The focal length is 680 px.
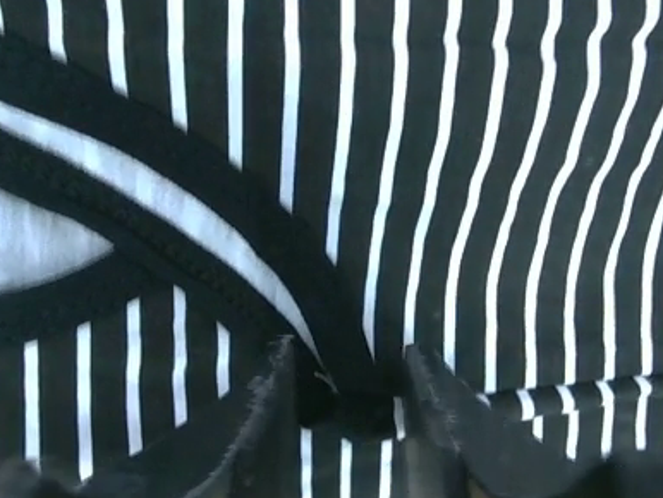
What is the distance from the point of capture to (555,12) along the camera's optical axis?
149 millimetres

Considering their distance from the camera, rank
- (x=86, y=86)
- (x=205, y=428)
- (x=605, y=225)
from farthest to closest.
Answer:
(x=605, y=225), (x=86, y=86), (x=205, y=428)

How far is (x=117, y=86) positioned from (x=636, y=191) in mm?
121

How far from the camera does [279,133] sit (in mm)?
145

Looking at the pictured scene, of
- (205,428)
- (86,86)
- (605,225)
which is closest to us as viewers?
(205,428)

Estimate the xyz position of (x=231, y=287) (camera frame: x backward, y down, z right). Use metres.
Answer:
(-0.147, 0.008, -0.022)

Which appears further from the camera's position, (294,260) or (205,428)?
(294,260)

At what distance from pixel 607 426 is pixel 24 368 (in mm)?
141

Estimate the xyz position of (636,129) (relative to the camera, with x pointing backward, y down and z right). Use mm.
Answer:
(-157, -28, 72)

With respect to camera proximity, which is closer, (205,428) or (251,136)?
(205,428)

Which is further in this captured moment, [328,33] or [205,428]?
[328,33]

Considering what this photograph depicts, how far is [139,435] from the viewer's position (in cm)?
15.3

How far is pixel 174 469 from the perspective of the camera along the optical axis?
0.08 meters

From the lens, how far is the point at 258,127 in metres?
0.14

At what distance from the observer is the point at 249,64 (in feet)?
0.46

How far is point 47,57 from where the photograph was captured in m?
0.14

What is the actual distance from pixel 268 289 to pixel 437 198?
0.04 metres

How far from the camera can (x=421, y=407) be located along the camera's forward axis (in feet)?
0.40

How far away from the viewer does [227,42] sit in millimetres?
140

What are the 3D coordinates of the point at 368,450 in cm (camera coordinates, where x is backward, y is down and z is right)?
(-16.3, 4.9, 0.9)

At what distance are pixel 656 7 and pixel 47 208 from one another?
0.14 meters

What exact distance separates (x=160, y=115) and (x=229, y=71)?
0.66 inches
